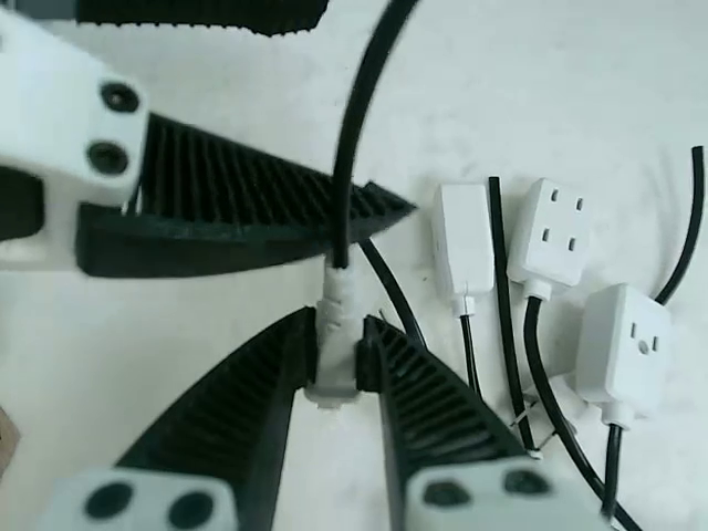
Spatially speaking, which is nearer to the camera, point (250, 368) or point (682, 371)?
point (250, 368)

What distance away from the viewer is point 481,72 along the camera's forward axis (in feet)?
0.964

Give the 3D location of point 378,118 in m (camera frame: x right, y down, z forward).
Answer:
(0.017, -0.078, 0.280)

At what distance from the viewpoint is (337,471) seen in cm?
20.1

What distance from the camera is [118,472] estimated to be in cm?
7.5

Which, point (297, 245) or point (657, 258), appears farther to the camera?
point (657, 258)

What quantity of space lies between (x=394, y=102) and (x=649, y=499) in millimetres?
226

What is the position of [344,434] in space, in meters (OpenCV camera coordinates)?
(-0.001, 0.072, 0.207)

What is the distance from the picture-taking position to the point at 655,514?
202mm

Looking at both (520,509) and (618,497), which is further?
(618,497)

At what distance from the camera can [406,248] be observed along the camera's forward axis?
0.245 metres

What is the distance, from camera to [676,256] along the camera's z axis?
0.250 metres

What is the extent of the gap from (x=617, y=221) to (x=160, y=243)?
238mm

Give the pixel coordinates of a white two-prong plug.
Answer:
(330, 377)

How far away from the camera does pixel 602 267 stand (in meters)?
0.245

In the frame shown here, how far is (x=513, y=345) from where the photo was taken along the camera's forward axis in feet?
0.732

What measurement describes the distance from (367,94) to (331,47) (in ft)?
0.777

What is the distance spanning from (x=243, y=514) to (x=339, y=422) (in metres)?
0.139
